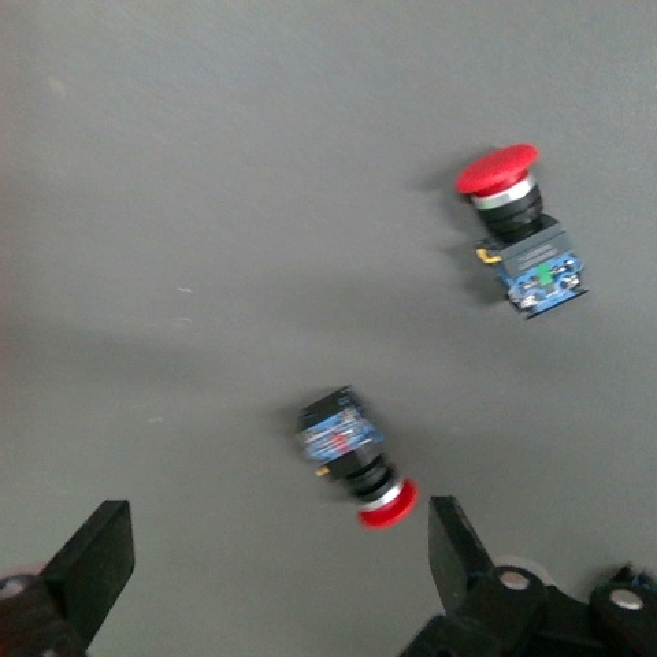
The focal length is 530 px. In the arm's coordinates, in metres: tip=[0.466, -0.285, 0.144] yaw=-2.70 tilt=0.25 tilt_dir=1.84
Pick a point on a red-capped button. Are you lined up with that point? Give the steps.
Red-capped button: at (498, 170)
Where the gripper would land: (309, 356)
Offset right in the picture: about 0.089 m
Offset up in the picture: about 0.103 m
Picture right, in the arm's axes = (cos(yaw), sin(yaw)) = (cos(-2.70), sin(-2.70)) = (-0.904, -0.427)
Picture up, in the arm's axes = (-sin(yaw), cos(yaw)) = (0.427, -0.904)
Move = offset right * picture right + offset up * picture up = 0.089 * (-0.904, -0.427) + 0.103 * (0.427, -0.904) = (-0.036, -0.131) m
New position = tip + move = (0.466, -0.285) + (-0.036, -0.131) = (0.430, -0.416) m
Length of the move = sqrt((-0.036)^2 + (-0.131)^2) = 0.136 m
Lined up (within 0.02 m)? 0.136 >= 0.02, so no
